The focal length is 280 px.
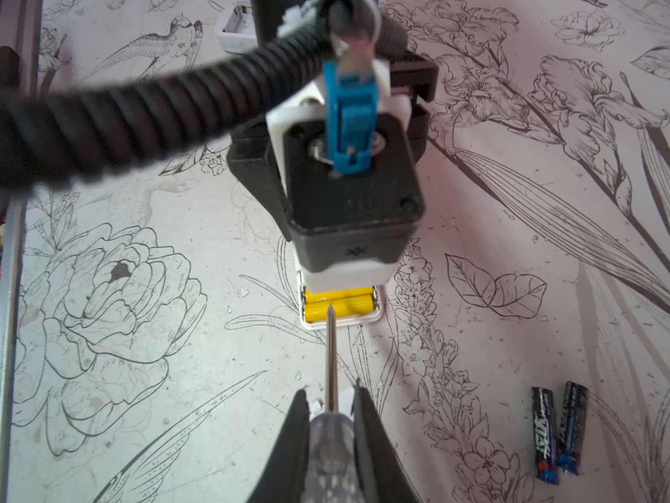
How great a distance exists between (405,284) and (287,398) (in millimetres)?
101

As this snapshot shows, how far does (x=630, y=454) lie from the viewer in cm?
15.9

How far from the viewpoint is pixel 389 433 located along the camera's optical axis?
165 millimetres

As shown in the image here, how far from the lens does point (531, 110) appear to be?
24.5 centimetres

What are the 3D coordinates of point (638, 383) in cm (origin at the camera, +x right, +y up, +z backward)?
(17.8, -7.2, -17.1)

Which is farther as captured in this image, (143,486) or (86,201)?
(86,201)

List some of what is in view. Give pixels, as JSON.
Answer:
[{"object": "screwdriver", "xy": [331, 348]}]

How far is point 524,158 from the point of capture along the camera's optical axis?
22.8 cm

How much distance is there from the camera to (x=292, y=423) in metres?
0.073

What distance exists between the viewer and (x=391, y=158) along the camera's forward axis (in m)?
0.083

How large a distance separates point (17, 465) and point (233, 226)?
0.180 metres

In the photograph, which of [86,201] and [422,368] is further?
[86,201]

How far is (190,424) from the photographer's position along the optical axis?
0.556 feet

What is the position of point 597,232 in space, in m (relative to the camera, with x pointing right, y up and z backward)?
(0.186, 0.013, -0.204)

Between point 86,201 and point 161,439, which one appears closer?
point 161,439

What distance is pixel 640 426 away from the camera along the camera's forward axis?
164mm

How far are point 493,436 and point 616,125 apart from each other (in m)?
0.253

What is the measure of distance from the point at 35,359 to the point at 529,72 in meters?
0.444
